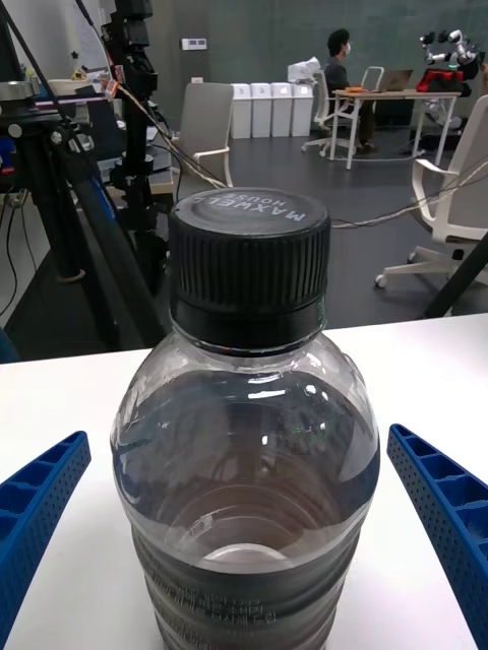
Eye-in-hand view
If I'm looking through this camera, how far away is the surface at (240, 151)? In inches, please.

208.9 in

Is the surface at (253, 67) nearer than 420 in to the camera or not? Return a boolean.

true

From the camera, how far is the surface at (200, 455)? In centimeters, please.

8.4 cm

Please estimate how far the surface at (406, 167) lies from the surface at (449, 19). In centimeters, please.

334.7 cm

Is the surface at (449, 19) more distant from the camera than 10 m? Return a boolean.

false

